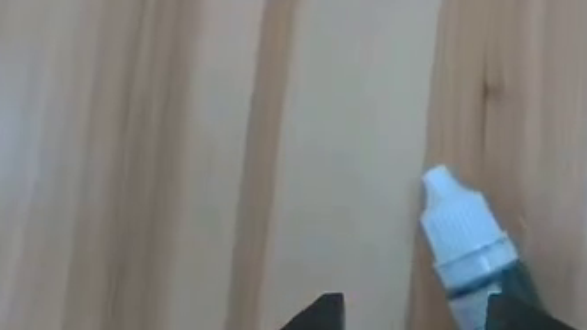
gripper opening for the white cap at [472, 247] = 0.014 m
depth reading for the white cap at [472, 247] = 0.120 m
